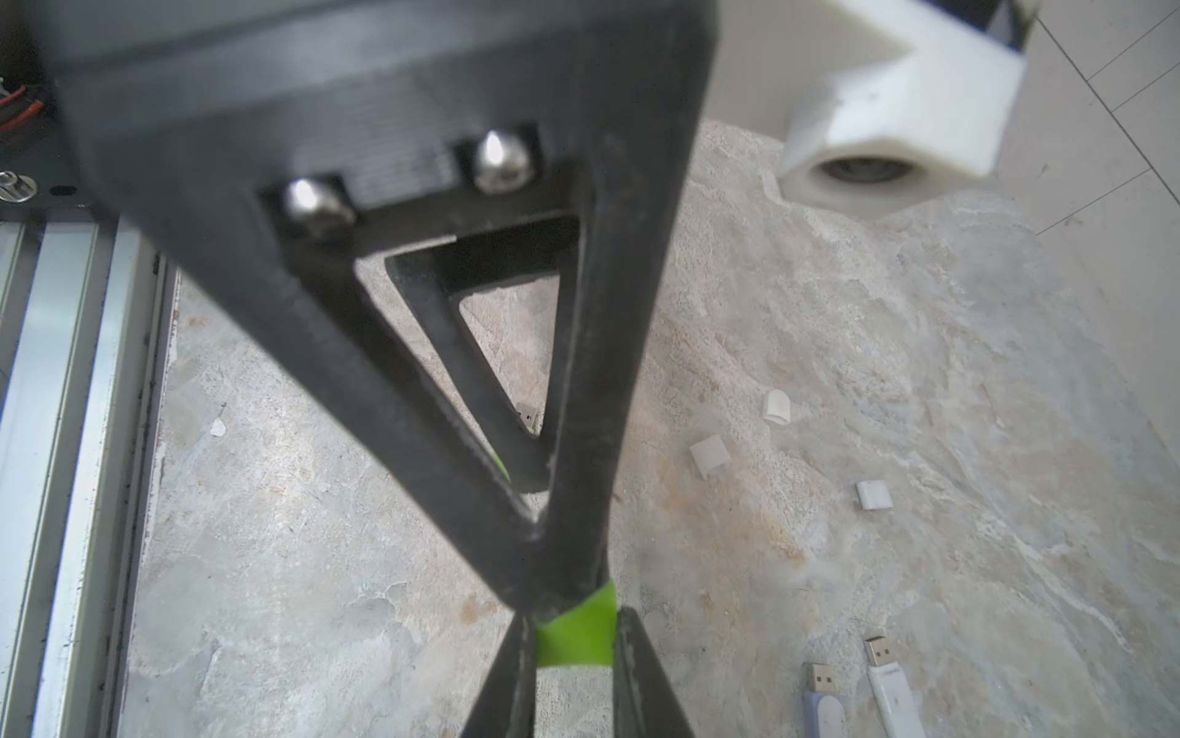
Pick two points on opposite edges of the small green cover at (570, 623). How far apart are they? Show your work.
Real size ~ 1.7 cm
Edge pixels: (536, 624), (616, 622)
Size in the image = sqrt((616 - 536)**2 + (624 - 622)**2) = 80 px
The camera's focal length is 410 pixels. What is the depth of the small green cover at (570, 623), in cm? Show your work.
Distance = focal length * real size / size in the image = 410 * 1.7 / 80 = 8.7 cm
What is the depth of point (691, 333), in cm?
28.4
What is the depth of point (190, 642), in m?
0.174
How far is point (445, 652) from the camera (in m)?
0.191
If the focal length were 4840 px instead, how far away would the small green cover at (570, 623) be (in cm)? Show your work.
Distance = focal length * real size / size in the image = 4840 * 1.7 / 80 = 102.8 cm
